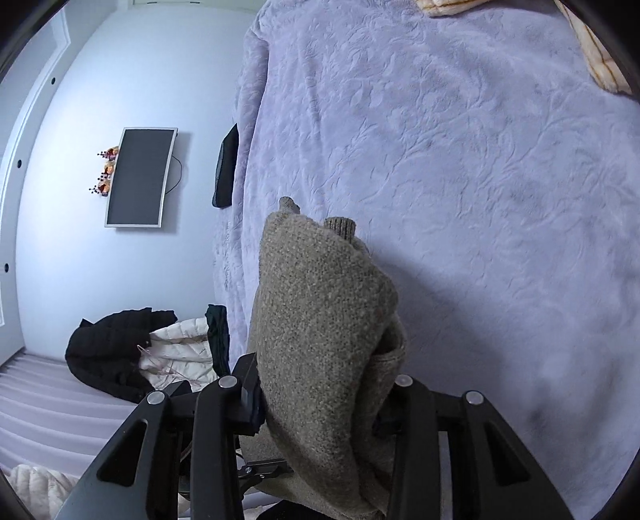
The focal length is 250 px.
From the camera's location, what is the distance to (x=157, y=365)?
1.087m

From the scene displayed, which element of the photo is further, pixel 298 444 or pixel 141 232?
pixel 141 232

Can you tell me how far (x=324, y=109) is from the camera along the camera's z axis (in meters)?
0.332

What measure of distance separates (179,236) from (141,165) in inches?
22.54

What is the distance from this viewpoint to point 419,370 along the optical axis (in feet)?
0.636

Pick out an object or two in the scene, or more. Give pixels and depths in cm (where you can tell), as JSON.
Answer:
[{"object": "wall TV", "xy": [140, 176], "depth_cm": 121.8}, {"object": "sweater", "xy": [320, 312], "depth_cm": 7.5}, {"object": "bedspread", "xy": [480, 180], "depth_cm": 15.0}, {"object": "black jacket", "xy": [108, 352], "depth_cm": 94.7}, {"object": "ribbed cuff", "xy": [340, 227]}]

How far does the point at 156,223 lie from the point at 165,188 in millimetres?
252

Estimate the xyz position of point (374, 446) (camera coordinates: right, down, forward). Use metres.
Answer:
(0.022, 0.063, 0.071)

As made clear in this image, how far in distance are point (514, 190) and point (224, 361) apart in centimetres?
97.2

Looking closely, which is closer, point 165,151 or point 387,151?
point 387,151

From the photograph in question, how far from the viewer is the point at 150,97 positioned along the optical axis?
1139mm

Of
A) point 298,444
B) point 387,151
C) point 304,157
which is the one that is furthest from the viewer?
point 304,157

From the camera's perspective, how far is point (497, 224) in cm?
14.2

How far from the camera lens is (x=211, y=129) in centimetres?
145.0

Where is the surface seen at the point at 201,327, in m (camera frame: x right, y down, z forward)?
(-0.600, 0.290, 1.193)

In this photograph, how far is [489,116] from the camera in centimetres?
13.3

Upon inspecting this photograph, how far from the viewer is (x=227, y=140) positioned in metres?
0.816

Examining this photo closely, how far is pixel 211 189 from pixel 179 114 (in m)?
0.653
